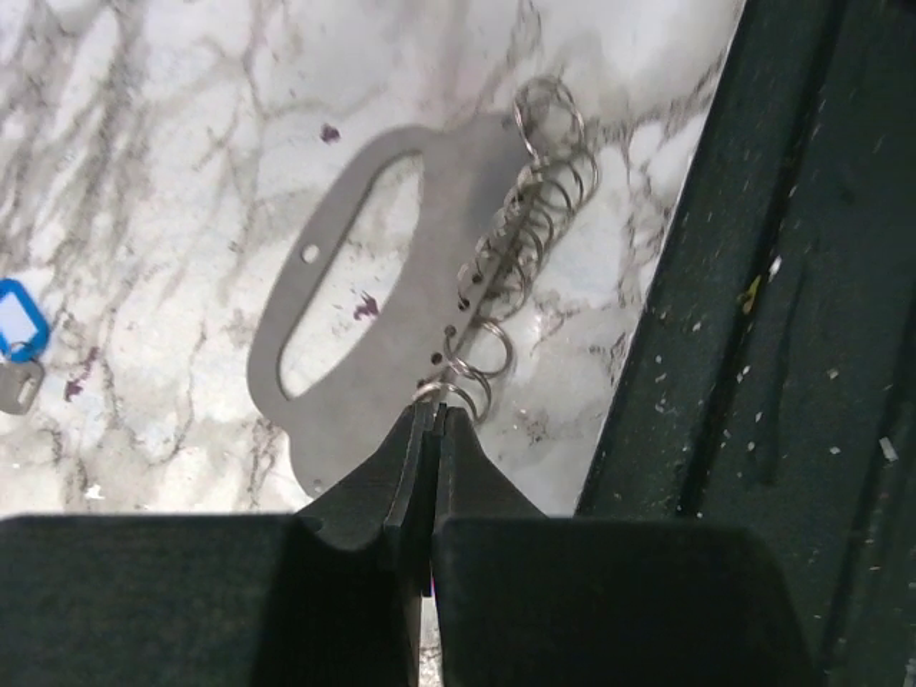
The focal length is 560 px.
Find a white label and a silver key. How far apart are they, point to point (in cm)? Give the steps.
White label: pixel (17, 328), depth ≈ 24.7 cm
Silver key: pixel (20, 378), depth ≈ 24.2 cm
Difference in the image plane ≈ 2.3 cm
Depth difference = 24.7 - 24.2 = 0.5 cm
Total distance = sqrt(difference in the image plane^2 + depth difference^2) = sqrt(2.3^2 + 0.5^2) = 2.4 cm
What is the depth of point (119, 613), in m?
0.030
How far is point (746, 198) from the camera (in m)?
0.184
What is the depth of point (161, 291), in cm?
23.3
